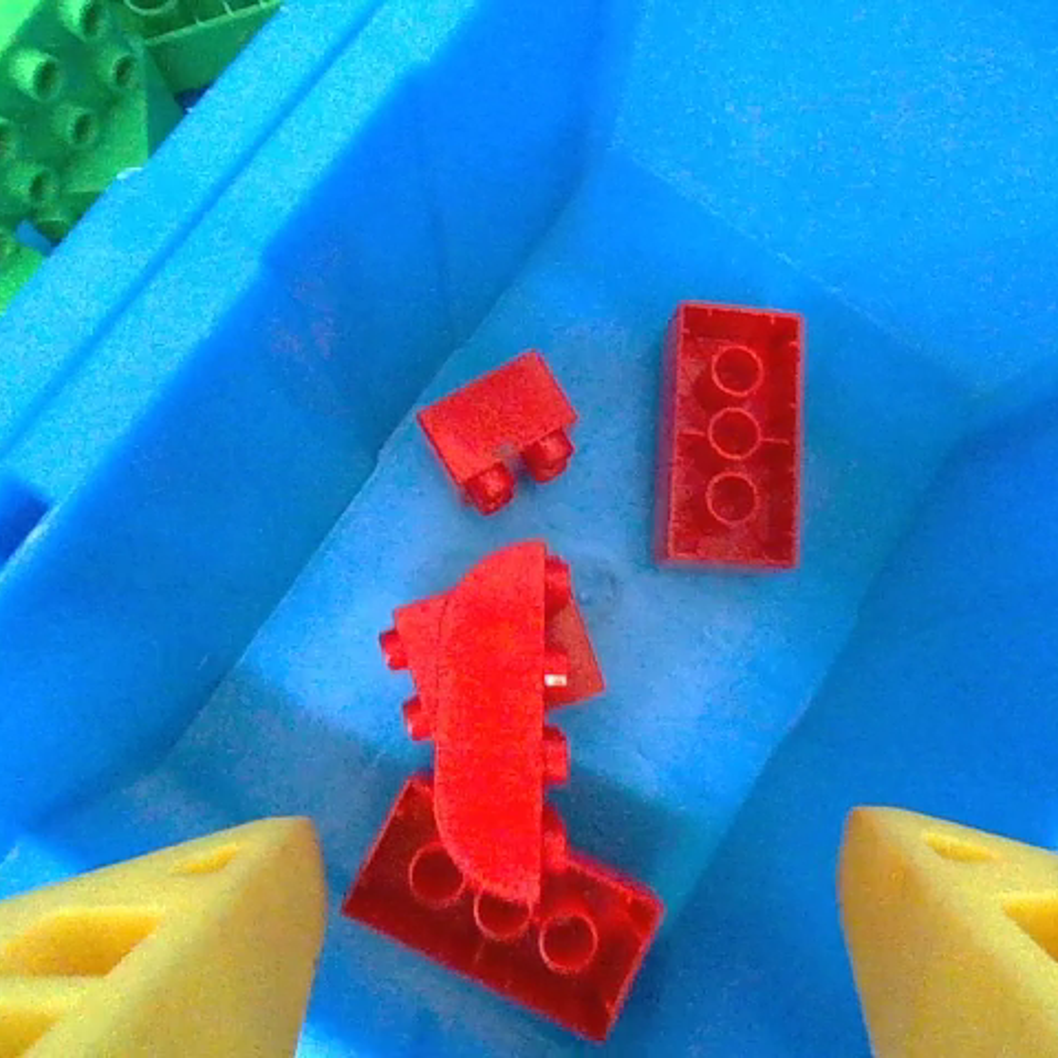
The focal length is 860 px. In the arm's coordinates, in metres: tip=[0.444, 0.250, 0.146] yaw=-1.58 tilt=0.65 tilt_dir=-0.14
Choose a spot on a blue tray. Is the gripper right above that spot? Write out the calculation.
Blue tray: at (157, 523)
Spot straight below the gripper: (547, 800)
Gap right in the picture ≈ -0.061 m
Gap up in the picture ≈ 0.044 m
Picture right, in the arm's axes = (cos(yaw), sin(yaw)) = (cos(-1.58), sin(-1.58)) = (-0.009, -1.000)
Picture up, in the arm's axes = (-sin(yaw), cos(yaw)) = (1.000, -0.009)
Move = gap right * picture right + gap up * picture up = -0.061 * (-0.009, -1.000) + 0.044 * (1.000, -0.009) = (0.045, 0.061) m
Goal = tip + move = (0.444, 0.250) + (0.045, 0.061) = (0.489, 0.311) m
Distance to move = sqrt(0.045^2 + 0.061^2) = 0.076 m
Lined up (within 0.02 m)? 0.076 >= 0.02, so no
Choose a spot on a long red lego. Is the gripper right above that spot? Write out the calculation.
Long red lego: at (735, 362)
Spot straight below the gripper: (547, 800)
Gap right in the picture ≈ 0.051 m
Gap up in the picture ≈ 0.100 m
Picture right, in the arm's axes = (cos(yaw), sin(yaw)) = (cos(-1.58), sin(-1.58)) = (-0.009, -1.000)
Picture up, in the arm's axes = (-sin(yaw), cos(yaw)) = (1.000, -0.009)
Move = gap right * picture right + gap up * picture up = 0.051 * (-0.009, -1.000) + 0.100 * (1.000, -0.009) = (0.100, -0.052) m
Goal = tip + move = (0.444, 0.250) + (0.100, -0.052) = (0.544, 0.198) m
Distance to move = sqrt(0.100^2 + (-0.052)^2) = 0.113 m
Lined up (within 0.02 m)? 0.113 >= 0.02, so no
